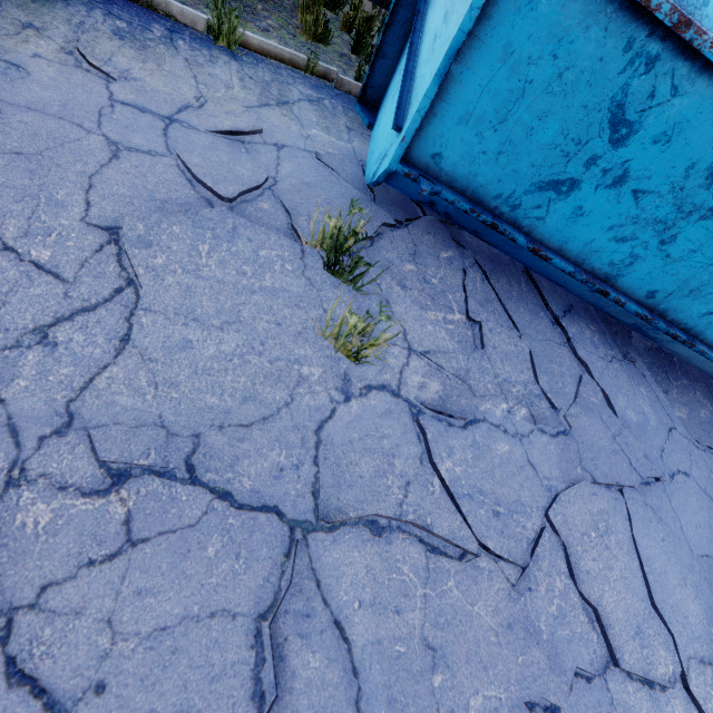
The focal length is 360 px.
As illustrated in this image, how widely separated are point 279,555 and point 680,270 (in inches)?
137

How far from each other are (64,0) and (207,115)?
167 centimetres

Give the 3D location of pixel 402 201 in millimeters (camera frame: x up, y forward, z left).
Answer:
(1608, 3688, -478)

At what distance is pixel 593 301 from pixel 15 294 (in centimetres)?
431

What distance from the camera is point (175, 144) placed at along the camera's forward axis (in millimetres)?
2783

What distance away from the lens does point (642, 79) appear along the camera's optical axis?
2.00 metres

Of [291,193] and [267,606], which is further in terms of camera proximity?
[291,193]

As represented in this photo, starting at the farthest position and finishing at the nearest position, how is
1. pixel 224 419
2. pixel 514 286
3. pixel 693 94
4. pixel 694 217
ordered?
pixel 514 286 → pixel 694 217 → pixel 693 94 → pixel 224 419

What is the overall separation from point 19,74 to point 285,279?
238cm

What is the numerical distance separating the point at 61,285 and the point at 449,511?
2.42 meters

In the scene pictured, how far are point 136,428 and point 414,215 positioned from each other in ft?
10.2

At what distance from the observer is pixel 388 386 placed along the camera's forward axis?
2412mm

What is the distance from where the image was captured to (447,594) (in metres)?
1.81

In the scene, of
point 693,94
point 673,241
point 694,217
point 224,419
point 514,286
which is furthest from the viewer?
point 514,286

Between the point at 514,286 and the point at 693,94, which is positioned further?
the point at 514,286

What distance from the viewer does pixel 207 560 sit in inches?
58.8

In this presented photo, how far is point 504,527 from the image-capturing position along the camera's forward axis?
211cm

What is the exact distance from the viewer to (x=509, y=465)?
2477 mm

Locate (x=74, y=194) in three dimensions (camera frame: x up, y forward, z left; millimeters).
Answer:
(995, 2188, 1733)

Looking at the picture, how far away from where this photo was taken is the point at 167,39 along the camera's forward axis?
3523 millimetres

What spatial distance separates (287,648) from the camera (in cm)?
146

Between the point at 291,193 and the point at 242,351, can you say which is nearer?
the point at 242,351

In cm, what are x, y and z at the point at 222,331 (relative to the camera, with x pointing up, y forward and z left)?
(15, 206, 78)
